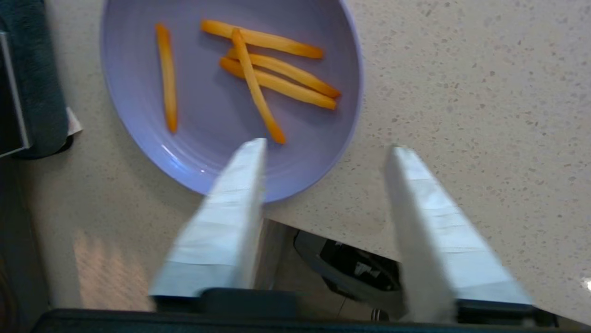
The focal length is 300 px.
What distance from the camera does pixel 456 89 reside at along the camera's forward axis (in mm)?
210

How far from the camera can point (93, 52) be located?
0.256m

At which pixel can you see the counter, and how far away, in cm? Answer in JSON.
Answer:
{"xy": [461, 92], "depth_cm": 21.0}

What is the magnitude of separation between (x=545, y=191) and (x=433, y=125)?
100 millimetres

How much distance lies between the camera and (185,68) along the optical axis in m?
0.242

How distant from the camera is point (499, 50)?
19.4cm

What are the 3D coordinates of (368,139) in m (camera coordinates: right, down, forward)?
(0.058, -0.022, 0.239)

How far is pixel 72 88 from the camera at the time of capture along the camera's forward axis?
275mm

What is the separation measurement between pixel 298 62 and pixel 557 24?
0.542 feet

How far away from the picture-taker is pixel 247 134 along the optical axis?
0.256 metres

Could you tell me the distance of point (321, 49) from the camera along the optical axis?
21.3 cm

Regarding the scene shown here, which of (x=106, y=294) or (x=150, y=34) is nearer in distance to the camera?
(x=150, y=34)

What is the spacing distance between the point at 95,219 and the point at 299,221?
24.5 cm

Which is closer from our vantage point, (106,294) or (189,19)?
(189,19)

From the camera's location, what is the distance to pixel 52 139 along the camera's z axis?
0.283m

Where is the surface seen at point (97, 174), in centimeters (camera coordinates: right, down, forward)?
(-21.2, 0.8, 31.5)

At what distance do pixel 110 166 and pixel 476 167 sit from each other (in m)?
0.341

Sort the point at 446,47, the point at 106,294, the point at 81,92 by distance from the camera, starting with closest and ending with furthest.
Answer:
the point at 446,47 < the point at 81,92 < the point at 106,294
